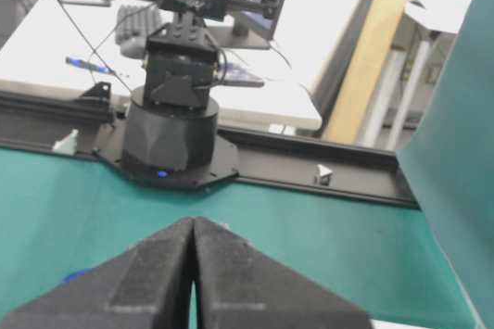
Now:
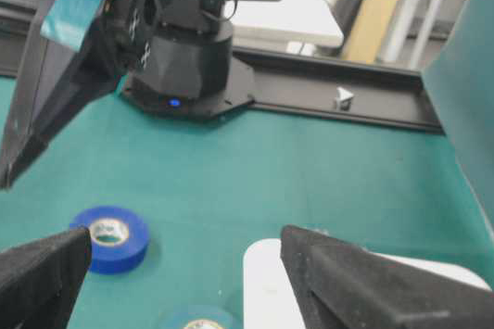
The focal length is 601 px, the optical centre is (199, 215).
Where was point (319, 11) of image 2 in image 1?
[299, 97]
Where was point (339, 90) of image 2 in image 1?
[319, 167]
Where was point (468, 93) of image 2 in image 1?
[440, 169]
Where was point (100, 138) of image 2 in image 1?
[89, 206]
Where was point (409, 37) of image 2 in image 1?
[384, 126]
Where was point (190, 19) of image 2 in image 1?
[178, 97]
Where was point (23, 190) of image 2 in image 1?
[13, 252]
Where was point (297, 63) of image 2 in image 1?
[279, 142]
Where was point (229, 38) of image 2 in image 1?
[215, 115]
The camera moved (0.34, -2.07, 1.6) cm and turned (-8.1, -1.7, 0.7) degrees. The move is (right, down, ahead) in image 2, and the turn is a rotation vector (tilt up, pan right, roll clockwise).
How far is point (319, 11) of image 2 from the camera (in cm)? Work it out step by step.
In image 1: (299, 97)
Lens distortion: small
With the camera's turn undone = (299, 97) rotated by (8.1, 1.7, -0.7) degrees = (320, 3)
Parallax in y = 3 - 11 = -8 px, too small to triangulate
Depth by eye: about 122.2 cm
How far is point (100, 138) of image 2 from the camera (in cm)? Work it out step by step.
In image 1: (89, 206)
Lens distortion: small
With the camera's turn undone = (89, 206) rotated by (8.1, 1.7, -0.7) degrees = (106, 122)
Parallax in y = 122 - 138 = -16 px
Pixels from centre = 122 - 215 = -93 px
Depth = (focal length * move down - pixels from centre * move ahead) / parallax = (601 * (-2.07) - (-93) * 1.6) / (-16) = (-1244.07 - (-148.8)) / (-16) = -1095.27 / (-16) = 68.5 cm
